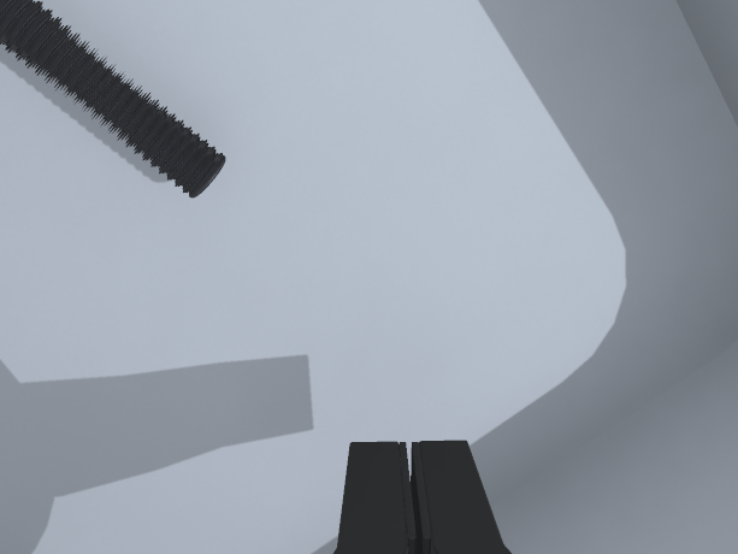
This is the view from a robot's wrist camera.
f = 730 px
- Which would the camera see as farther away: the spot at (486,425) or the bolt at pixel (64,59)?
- the spot at (486,425)
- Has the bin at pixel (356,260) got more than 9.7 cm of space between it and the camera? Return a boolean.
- true
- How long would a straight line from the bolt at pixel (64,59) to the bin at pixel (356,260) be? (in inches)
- about 2.6 in
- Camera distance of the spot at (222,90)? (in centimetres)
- about 13.0 cm
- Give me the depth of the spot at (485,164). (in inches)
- about 5.7 in
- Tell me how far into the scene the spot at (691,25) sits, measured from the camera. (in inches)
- about 5.4 in
